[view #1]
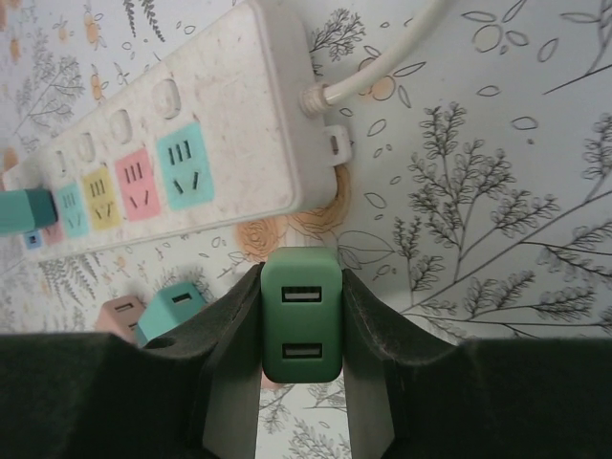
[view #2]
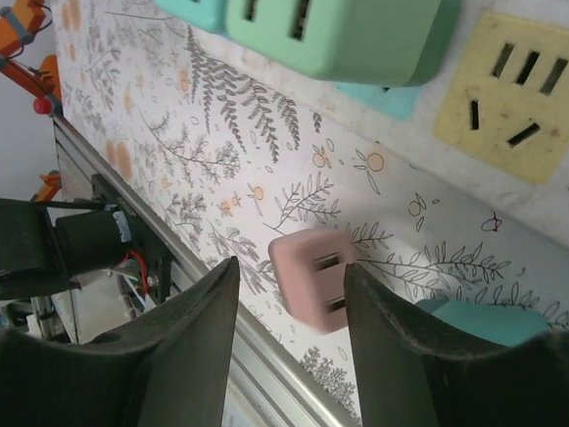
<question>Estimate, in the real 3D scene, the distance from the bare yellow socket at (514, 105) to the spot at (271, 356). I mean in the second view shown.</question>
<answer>Estimated: 22.0 cm.</answer>
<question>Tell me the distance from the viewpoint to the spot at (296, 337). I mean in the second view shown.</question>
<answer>Its depth is about 23.5 cm.</answer>
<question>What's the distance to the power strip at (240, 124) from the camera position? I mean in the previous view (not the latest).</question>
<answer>14.3 cm from the camera.</answer>
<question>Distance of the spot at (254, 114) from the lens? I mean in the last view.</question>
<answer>Approximately 22.3 cm.</answer>
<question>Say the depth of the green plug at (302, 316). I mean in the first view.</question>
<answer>Estimated at 12.0 cm.</answer>
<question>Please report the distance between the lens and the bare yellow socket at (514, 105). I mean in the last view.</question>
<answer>The depth is 9.4 cm.</answer>
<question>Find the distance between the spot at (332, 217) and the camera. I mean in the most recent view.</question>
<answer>It's about 19.1 cm away.</answer>
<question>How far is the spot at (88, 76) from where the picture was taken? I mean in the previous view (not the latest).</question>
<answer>I'd estimate 25.8 cm.</answer>
